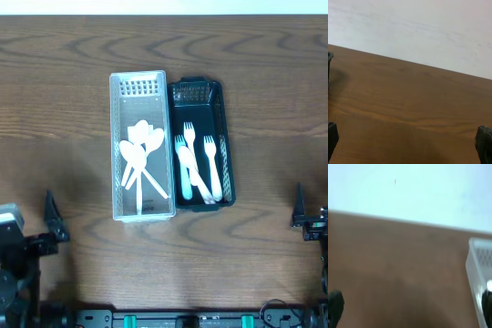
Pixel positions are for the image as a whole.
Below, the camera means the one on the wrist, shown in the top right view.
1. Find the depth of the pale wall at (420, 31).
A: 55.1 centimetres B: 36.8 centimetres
A
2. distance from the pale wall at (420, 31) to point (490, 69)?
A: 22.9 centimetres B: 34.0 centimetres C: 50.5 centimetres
B
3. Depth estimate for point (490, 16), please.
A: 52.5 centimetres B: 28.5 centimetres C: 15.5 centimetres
A
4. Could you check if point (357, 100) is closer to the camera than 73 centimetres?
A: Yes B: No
A
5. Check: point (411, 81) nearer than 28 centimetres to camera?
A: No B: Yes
A
